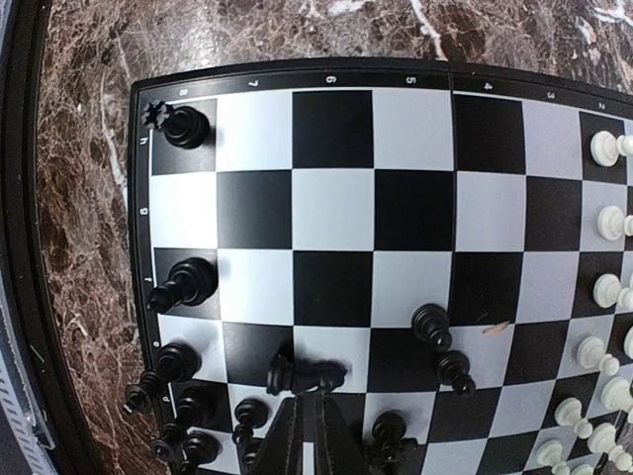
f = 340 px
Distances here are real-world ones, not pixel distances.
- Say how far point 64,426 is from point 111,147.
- 21.5 cm or so.
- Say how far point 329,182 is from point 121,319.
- 13.6 cm or so.
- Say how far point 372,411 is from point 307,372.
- 3.7 cm or so.
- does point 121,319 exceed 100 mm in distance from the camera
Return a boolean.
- true
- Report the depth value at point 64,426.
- That's 18.9 cm.
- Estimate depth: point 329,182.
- Looks like 12.8 cm.
